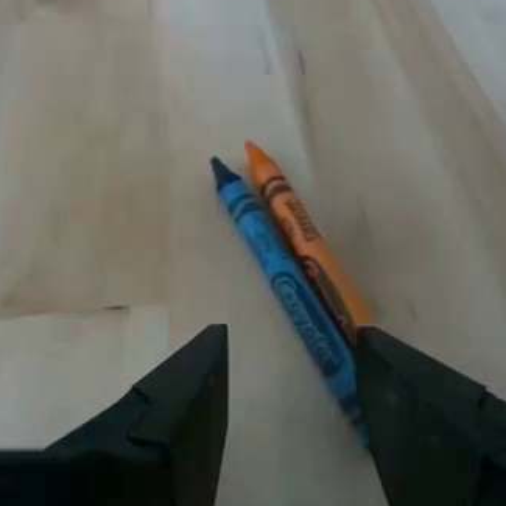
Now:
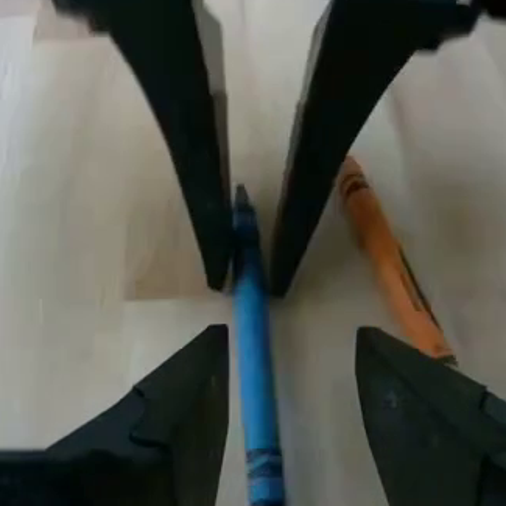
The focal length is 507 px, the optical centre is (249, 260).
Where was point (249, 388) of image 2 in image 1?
hidden
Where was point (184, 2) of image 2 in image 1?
moved
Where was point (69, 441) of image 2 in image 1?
on the gripper
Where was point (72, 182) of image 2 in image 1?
out of view
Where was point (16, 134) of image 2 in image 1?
out of view
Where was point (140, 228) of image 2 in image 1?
[17, 233]
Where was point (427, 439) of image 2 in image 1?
on the gripper
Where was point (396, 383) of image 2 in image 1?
on the gripper
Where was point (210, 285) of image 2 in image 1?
moved
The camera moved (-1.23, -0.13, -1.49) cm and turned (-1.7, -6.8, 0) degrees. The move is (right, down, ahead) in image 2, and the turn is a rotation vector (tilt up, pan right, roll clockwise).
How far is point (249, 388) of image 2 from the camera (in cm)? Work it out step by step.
Same point in image 1: hidden, so can't triangulate
Depth ≈ 12.0 cm
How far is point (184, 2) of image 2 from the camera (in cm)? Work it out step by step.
Same point in image 1: it moved, so can't triangulate
Depth ≈ 9.8 cm
